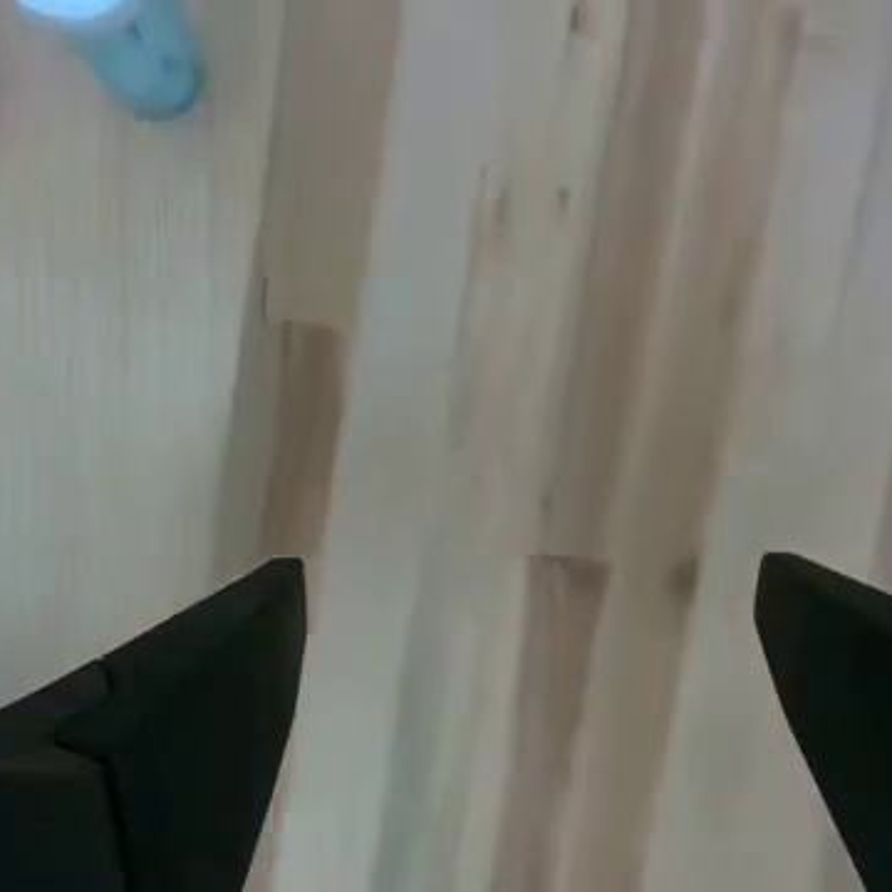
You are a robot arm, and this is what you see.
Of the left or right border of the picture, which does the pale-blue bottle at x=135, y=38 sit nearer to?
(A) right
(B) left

B

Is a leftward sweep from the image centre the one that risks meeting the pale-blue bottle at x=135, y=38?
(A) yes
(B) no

A

